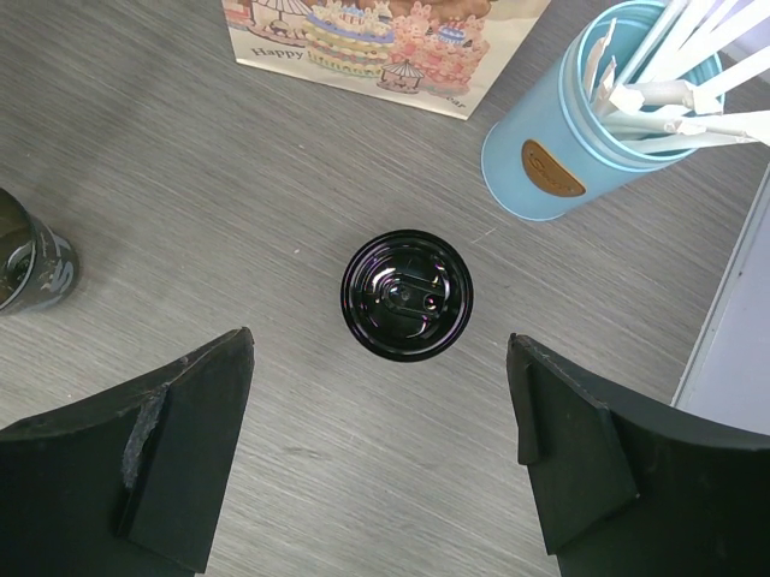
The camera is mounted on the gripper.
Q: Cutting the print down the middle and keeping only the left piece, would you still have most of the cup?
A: no
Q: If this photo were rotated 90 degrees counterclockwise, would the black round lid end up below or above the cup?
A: below
